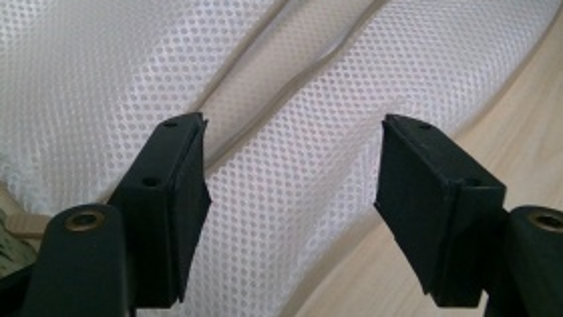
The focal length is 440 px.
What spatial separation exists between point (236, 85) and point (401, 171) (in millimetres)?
132

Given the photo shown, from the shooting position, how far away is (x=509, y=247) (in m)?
0.074

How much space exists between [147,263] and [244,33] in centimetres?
12.9

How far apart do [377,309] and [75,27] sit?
0.188 metres

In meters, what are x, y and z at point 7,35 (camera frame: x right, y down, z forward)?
(-0.140, -0.063, 0.214)

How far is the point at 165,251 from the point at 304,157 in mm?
123

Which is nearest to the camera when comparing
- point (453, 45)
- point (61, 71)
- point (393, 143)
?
point (393, 143)

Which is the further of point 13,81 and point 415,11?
point 415,11

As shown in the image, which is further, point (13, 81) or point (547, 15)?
point (547, 15)

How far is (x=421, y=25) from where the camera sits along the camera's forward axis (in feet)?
0.761

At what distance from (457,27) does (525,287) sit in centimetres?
19.9

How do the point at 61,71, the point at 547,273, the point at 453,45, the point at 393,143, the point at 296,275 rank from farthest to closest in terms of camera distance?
the point at 453,45, the point at 61,71, the point at 296,275, the point at 393,143, the point at 547,273

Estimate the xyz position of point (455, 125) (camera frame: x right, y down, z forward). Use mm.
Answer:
(83, -16, 212)

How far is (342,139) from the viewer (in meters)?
0.201

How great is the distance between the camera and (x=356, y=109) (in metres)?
0.209

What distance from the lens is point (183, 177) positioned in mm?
86

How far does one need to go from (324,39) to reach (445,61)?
0.204 ft

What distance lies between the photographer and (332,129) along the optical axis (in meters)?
0.204

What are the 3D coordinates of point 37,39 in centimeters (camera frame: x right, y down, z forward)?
(-12.2, -6.0, 21.1)

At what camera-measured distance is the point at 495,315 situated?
7.6 centimetres

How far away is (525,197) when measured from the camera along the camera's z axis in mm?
204

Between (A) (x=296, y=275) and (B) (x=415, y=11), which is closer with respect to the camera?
(A) (x=296, y=275)

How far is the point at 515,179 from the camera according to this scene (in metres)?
0.208
